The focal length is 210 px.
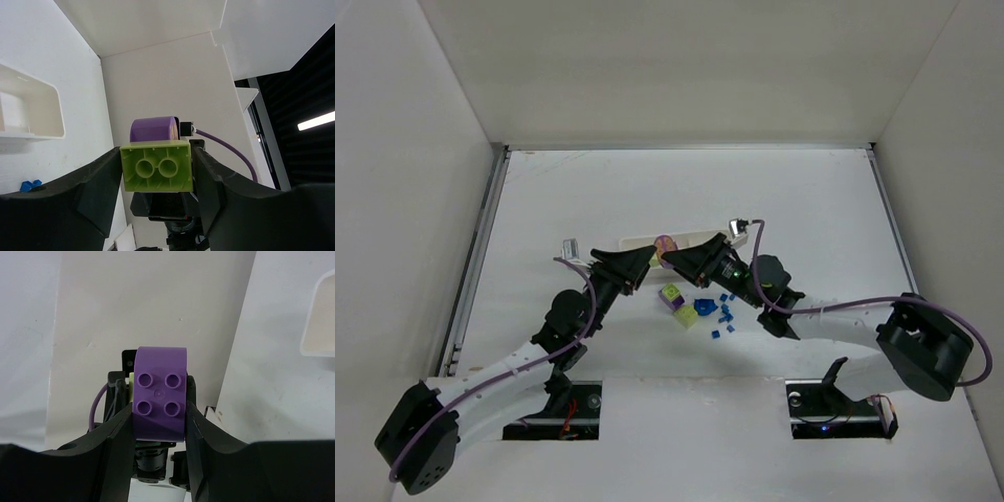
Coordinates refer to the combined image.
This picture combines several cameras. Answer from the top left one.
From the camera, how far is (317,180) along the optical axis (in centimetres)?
293.7

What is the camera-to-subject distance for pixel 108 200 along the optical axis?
11.1 centimetres

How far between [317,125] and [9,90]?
3.281 metres

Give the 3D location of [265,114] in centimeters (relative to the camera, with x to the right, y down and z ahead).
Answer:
(177.8, -25.8, 371.4)

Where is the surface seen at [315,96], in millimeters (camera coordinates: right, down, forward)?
(1941, -428, 2669)

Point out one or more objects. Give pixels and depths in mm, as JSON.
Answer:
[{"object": "lime-yellow lego", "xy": [156, 168], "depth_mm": 135}]

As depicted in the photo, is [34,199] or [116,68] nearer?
[34,199]

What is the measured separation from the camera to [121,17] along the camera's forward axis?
28.00 inches

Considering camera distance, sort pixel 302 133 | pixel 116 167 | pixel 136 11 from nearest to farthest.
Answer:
pixel 116 167
pixel 136 11
pixel 302 133

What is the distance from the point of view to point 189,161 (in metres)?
0.130

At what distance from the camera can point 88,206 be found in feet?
0.273

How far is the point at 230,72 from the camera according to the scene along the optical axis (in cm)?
87.0

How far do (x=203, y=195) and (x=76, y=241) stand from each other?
65mm

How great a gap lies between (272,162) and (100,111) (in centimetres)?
357.6

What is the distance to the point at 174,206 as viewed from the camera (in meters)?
0.228

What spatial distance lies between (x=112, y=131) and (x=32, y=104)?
49.6 cm

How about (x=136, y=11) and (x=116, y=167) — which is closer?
(x=116, y=167)

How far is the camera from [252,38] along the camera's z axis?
1.021m
